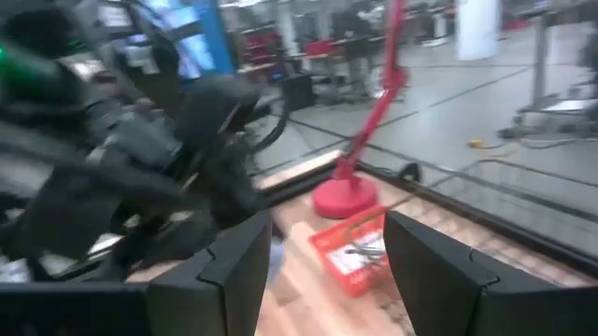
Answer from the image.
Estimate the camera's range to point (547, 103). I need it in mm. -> About 2762mm.
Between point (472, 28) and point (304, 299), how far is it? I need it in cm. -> Roughly 522.2cm in a straight line.
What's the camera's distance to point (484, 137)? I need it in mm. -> Approximately 2686mm.
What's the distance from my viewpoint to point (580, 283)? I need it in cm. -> 37.8cm from the camera.
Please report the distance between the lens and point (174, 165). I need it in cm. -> 20.2cm from the camera.
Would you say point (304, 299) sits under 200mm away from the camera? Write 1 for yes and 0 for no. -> 0
